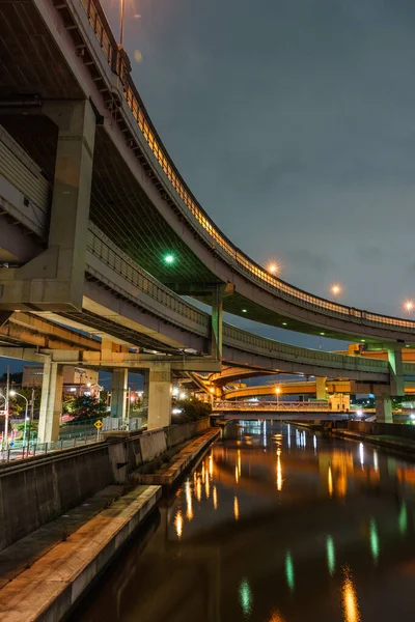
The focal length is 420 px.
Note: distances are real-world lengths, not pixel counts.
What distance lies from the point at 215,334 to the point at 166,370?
17.5ft

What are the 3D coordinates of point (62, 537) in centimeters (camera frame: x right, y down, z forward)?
(-361, 565, 1034)

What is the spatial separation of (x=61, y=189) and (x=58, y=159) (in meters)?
1.17

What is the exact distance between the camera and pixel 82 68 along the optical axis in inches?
575

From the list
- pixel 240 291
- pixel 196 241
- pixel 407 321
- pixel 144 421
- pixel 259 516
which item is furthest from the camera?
pixel 407 321

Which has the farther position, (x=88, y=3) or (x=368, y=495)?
(x=368, y=495)

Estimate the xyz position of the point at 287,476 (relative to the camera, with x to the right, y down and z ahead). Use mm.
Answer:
(5441, 11197, 28094)

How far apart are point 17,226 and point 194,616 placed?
11.4m

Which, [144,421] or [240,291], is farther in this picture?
[144,421]

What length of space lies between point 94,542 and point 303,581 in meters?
5.54

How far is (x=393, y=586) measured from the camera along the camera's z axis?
10.6m

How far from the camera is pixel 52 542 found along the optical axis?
9977 mm

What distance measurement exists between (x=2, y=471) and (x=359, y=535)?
12.4m

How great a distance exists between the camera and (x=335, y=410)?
67.6m

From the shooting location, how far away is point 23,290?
42.4 ft

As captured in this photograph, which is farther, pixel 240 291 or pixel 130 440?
pixel 240 291

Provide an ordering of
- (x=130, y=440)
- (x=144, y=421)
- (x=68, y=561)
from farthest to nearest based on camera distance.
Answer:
(x=144, y=421) > (x=130, y=440) > (x=68, y=561)

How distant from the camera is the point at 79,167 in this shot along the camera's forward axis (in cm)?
1410

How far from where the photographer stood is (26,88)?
14.6 m

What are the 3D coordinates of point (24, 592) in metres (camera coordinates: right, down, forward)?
(-3.27, 5.03, 7.41)

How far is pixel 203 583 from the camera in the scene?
10797mm

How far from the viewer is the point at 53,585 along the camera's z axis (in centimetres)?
776

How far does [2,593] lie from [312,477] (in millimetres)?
23606
